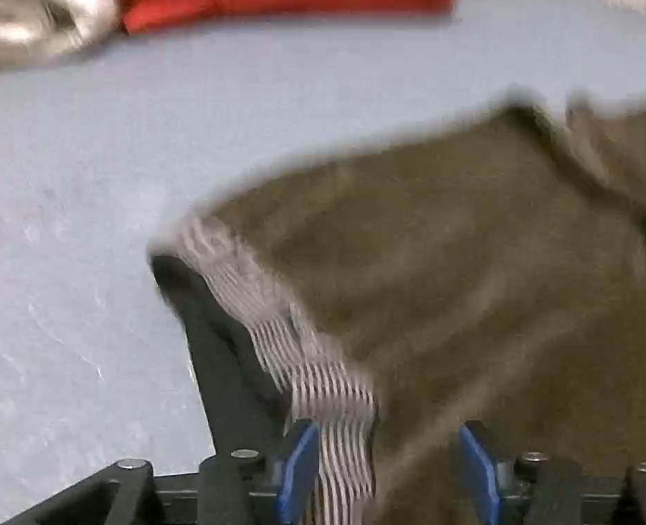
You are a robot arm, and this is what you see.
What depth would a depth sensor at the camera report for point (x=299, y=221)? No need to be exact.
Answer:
Its depth is about 31 cm.
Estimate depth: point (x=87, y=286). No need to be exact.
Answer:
It's about 34 cm away.
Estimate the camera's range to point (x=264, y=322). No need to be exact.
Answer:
Somewhere near 23 cm.
